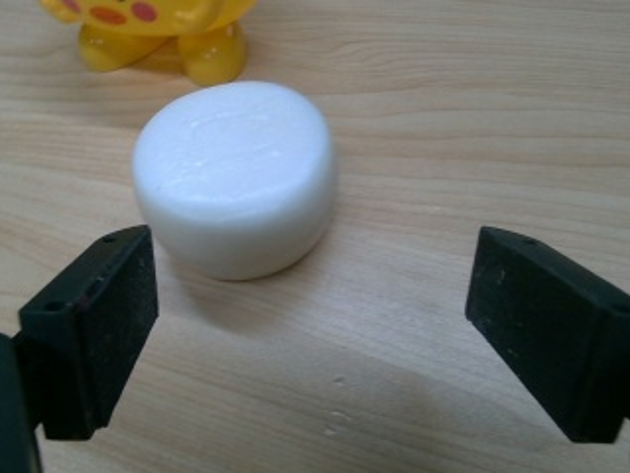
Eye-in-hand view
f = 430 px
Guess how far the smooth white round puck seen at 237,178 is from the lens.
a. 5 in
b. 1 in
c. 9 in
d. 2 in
a. 5 in
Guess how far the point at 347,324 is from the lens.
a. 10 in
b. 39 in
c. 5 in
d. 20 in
c. 5 in
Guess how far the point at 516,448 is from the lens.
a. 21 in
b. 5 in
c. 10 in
b. 5 in
